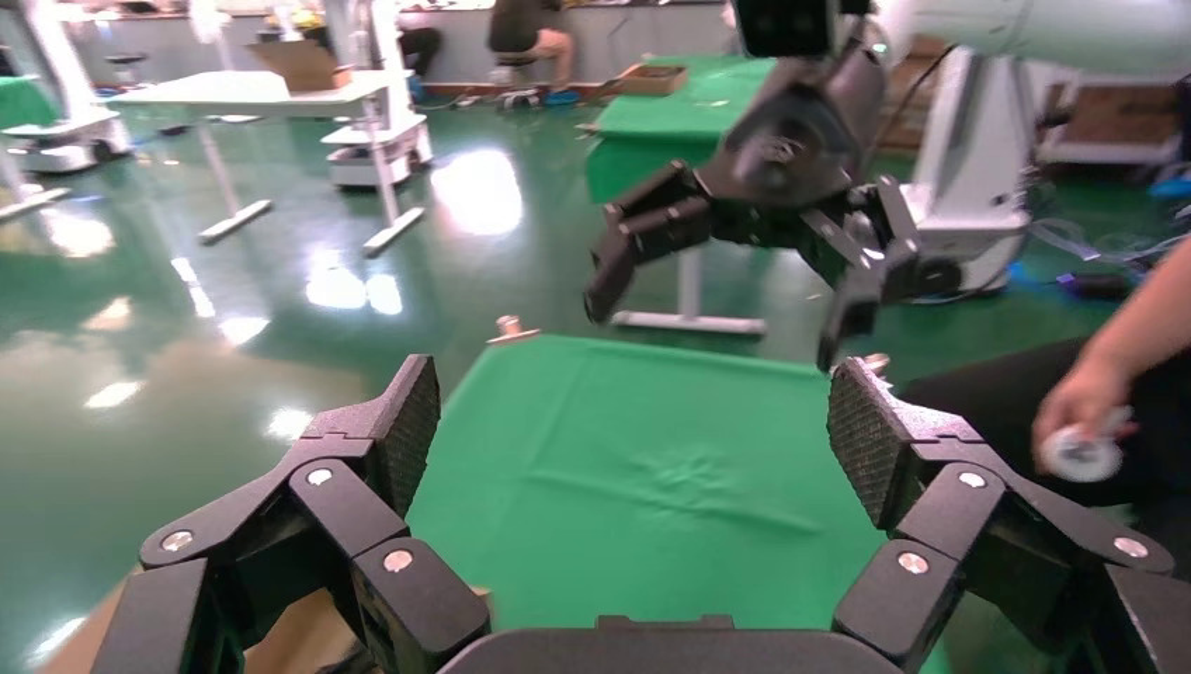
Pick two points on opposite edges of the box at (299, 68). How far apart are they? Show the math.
True size ≈ 22.2 cm
Opposite edges: (299, 41), (299, 91)
Apparent size = 91 - 41 = 50 px
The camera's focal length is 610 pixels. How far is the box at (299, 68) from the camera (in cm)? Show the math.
Distance from the camera = focal length × true size / apparent size = 610 × 22.2 / 50 = 270.8 cm
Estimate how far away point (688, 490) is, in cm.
71.1
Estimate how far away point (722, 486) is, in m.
0.71
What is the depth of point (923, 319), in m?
2.28
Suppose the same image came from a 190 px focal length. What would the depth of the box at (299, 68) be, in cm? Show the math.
Distance from the camera = focal length × true size / apparent size = 190 × 22.2 / 50 = 84.4 cm
